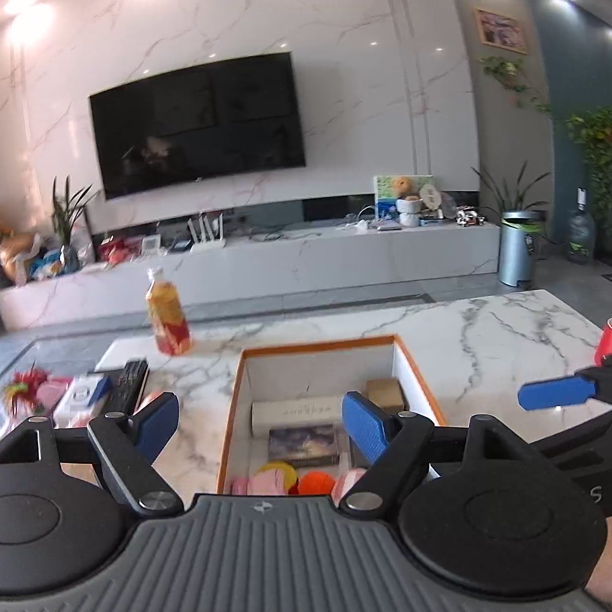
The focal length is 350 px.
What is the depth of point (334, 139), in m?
1.80
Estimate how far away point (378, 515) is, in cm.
5.6
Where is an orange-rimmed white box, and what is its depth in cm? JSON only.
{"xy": [322, 368], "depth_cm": 46.5}
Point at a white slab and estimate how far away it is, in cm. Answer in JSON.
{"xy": [333, 258], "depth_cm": 185.6}
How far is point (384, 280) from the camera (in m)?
1.90
